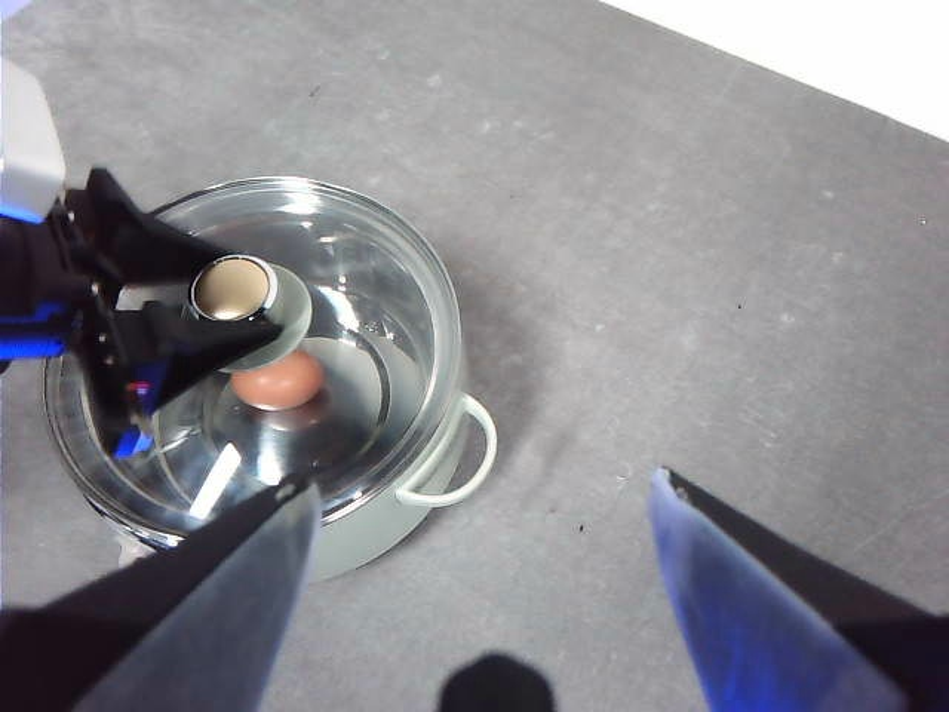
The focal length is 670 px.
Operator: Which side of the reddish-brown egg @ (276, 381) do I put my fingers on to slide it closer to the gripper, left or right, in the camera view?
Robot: Left
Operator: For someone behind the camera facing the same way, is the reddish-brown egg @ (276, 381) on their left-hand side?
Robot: Yes
